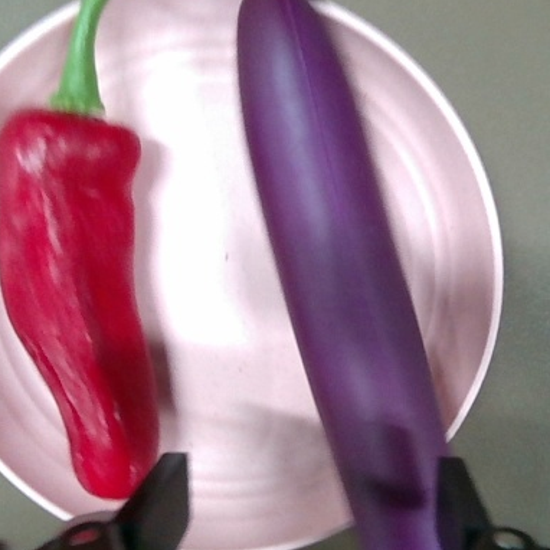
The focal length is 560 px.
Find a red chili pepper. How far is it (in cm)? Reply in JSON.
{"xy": [65, 163], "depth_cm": 17.1}
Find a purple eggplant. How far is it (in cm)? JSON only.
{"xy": [340, 274], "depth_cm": 16.0}
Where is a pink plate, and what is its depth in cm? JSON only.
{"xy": [235, 398], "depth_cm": 21.3}
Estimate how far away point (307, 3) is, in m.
0.164
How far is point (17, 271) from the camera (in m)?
0.174
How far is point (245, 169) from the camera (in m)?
0.205
